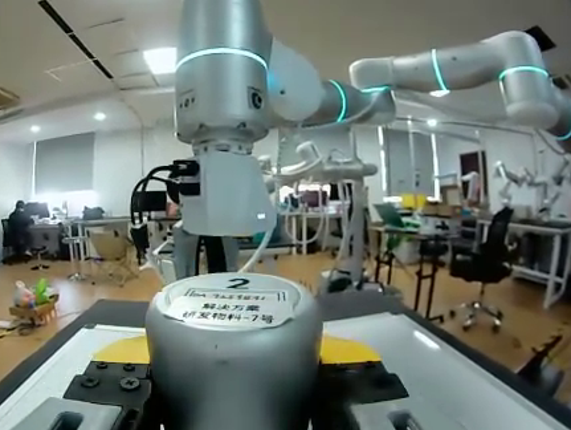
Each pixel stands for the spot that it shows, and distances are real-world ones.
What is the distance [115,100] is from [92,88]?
42.5 centimetres

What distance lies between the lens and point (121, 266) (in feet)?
11.49

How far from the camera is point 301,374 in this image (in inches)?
2.65

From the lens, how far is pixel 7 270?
269.2cm

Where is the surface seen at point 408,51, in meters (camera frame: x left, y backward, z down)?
(-1.492, -2.609, -1.847)

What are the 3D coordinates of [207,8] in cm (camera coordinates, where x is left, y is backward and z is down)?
(7.1, -22.4, -21.4)

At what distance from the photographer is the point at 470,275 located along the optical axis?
1.80m

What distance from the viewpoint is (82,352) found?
298 mm

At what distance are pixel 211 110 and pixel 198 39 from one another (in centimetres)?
8.3

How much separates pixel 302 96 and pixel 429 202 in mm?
4263

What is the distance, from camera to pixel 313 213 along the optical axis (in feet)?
15.80

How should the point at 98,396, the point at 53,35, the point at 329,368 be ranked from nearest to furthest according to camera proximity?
the point at 98,396 → the point at 329,368 → the point at 53,35

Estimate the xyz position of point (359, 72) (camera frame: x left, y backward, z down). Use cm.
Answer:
(-19.0, -60.1, -34.0)

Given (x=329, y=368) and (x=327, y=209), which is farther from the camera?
(x=327, y=209)

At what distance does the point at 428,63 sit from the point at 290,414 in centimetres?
64.7

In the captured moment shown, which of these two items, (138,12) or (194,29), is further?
(138,12)

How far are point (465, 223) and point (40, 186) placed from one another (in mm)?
7084

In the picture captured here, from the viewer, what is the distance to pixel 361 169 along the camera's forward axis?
1927 mm

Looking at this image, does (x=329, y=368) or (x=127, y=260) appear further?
(x=127, y=260)

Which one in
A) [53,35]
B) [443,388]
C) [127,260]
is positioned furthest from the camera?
[127,260]

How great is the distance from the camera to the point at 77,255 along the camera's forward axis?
382.4cm

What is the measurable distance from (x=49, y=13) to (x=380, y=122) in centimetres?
256.2

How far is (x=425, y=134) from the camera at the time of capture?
14.645ft
